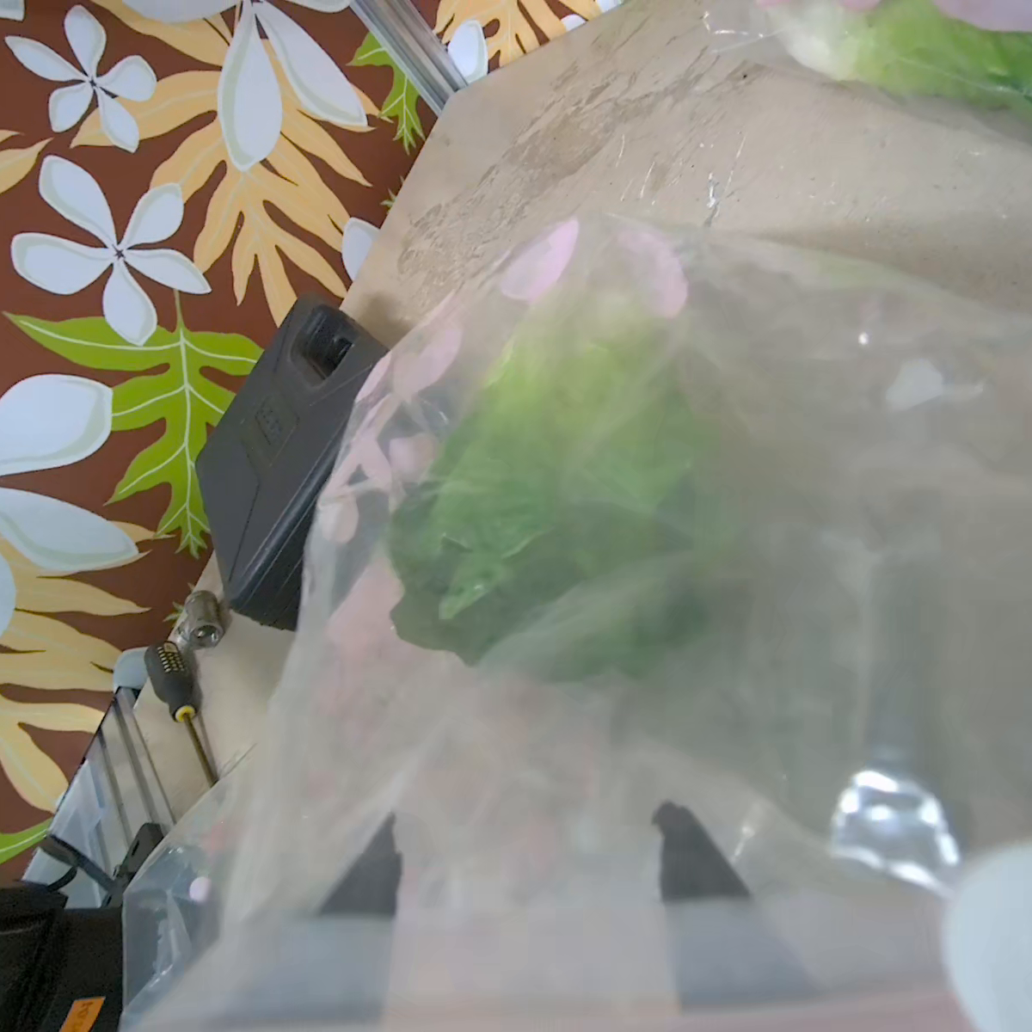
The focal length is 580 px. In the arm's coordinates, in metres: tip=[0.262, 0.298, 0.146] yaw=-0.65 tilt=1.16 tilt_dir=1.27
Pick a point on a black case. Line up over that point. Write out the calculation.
Black case: at (267, 457)
Where the gripper would land: (786, 881)
Gap right in the picture ≈ -0.286 m
Gap up in the picture ≈ 0.250 m
Picture right, in the arm's axes = (cos(yaw), sin(yaw)) = (cos(-0.65), sin(-0.65)) = (0.796, -0.605)
Picture up, in the arm's axes = (-sin(yaw), cos(yaw)) = (0.605, 0.796)
Move = gap right × picture right + gap up × picture up = -0.286 × (0.796, -0.605) + 0.250 × (0.605, 0.796) = (-0.076, 0.372) m
Target = tip + move = (0.262, 0.298) + (-0.076, 0.372) = (0.186, 0.670) m
Distance to move = √((-0.076)² + 0.372²) = 0.380 m
Lined up before the move (within 0.02 m)? 0.380 ≥ 0.02, so no
